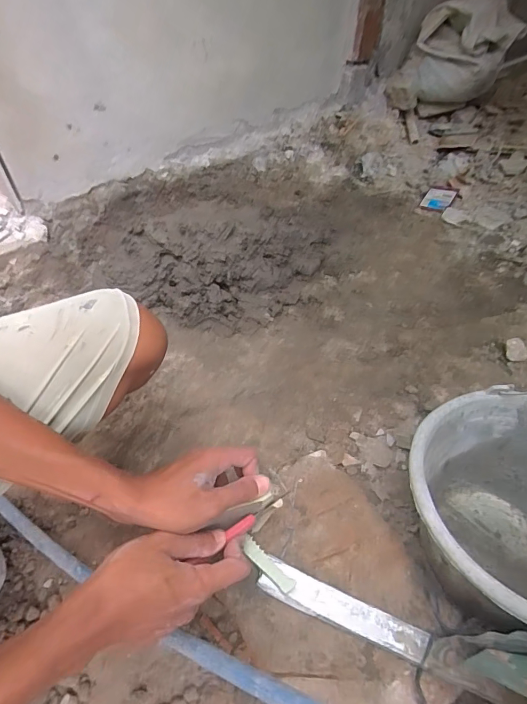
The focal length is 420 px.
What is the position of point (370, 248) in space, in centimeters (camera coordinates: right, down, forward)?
(26.9, -26.1, 106.3)

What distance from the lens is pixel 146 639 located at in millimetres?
358

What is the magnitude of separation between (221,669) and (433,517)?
9.15 inches

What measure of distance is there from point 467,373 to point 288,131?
3.297 feet

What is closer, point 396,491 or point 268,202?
point 396,491

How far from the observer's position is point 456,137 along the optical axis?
145.2 centimetres

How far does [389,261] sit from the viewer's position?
3.391ft

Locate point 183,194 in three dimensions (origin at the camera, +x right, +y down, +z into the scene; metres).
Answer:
(-0.217, -0.429, 1.151)

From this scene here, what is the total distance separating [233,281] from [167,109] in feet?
1.679

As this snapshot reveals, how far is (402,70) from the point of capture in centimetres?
143.9

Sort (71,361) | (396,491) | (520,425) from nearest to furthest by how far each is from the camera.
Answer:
(71,361)
(520,425)
(396,491)

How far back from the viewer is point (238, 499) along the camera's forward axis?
40.5 cm

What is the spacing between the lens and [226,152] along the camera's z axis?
4.101 ft

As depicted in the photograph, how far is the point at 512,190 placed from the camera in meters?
1.209

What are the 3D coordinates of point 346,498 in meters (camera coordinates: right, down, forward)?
(0.103, 0.181, 0.523)

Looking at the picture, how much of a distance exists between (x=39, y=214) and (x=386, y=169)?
3.318ft

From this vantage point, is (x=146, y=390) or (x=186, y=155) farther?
(x=186, y=155)

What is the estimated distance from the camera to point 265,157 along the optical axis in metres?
1.297

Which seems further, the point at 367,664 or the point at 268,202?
the point at 268,202

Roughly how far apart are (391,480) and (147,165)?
3.149ft

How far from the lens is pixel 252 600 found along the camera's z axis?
438mm

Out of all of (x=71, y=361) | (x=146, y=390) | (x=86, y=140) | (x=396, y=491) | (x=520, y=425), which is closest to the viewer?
(x=71, y=361)

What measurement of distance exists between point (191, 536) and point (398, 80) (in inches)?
63.54
